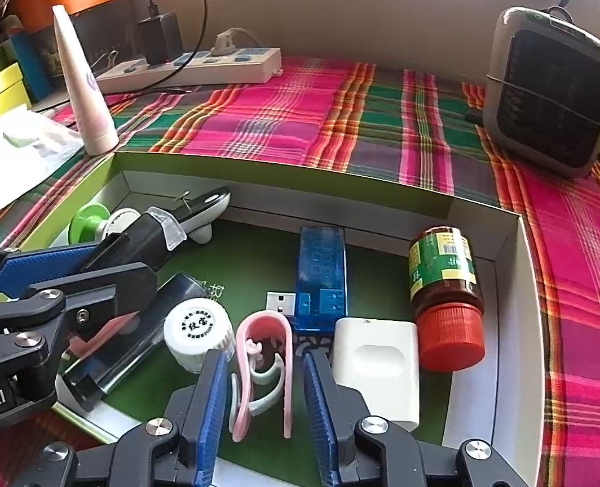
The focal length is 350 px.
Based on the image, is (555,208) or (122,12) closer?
(555,208)

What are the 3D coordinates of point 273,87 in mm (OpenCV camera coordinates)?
(-25, -171, 351)

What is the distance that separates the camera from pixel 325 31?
43.9 centimetres

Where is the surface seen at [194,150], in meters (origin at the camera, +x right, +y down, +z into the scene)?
(-0.081, -0.075, 0.259)

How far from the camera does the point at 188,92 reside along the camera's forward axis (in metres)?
0.359

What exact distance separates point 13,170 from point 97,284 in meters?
0.241

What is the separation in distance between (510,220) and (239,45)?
40.6 cm

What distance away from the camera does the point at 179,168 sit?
0.193 meters

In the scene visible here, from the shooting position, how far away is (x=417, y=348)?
11.9cm

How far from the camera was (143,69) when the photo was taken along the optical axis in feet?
1.264

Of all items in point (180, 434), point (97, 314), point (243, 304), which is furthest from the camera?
point (243, 304)

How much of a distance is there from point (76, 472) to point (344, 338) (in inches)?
3.79

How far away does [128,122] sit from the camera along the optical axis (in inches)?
12.49

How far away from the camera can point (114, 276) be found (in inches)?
4.33

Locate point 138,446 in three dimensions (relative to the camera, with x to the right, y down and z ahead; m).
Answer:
(-0.036, 0.045, 0.062)

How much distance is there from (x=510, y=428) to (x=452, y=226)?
0.326ft

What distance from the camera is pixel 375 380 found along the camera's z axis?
0.360 ft

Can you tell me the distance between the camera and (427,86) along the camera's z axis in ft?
1.197

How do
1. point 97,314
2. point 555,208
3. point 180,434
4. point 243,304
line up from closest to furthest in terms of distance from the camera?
point 180,434 → point 97,314 → point 243,304 → point 555,208

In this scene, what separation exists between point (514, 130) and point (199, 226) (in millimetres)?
261

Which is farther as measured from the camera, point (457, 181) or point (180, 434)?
point (457, 181)

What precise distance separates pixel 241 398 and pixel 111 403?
62 mm
